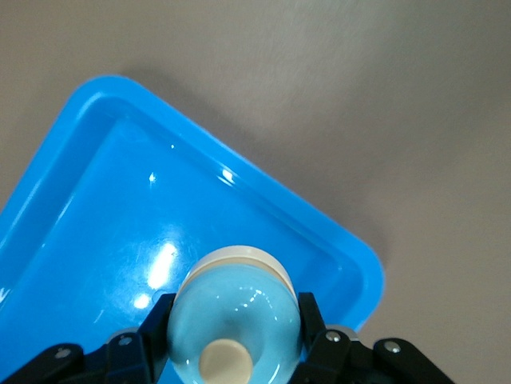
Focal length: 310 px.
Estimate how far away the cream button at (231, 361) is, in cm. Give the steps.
Physical size: about 1.9 cm
Edge pixels: (200, 361), (251, 361)
Size in the image = 251 - 200 = 51 px
Distance = focal length * physical size / size in the image = 310 * 1.9 / 51 = 11.5 cm
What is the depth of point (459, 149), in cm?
24.1
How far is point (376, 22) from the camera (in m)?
0.23
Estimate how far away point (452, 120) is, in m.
0.24
